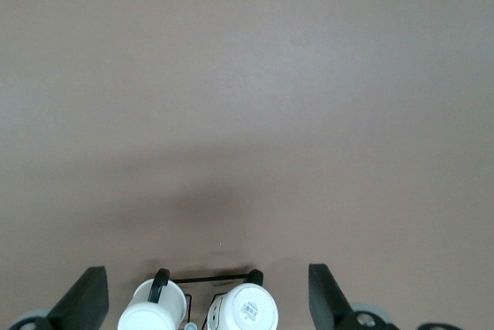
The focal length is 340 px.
left or right of the gripper, the cup at (241,315)? -> right
What up/down adjustment of the end effector, in its own frame, centers it on the cup at (241,315) in centimetres? -> down: 22.8 centimeters
Report the distance the cup at (241,315) lies ahead of the fingertips along the gripper's heading. (Unit: centimetres) -> roughly 31.5 centimeters
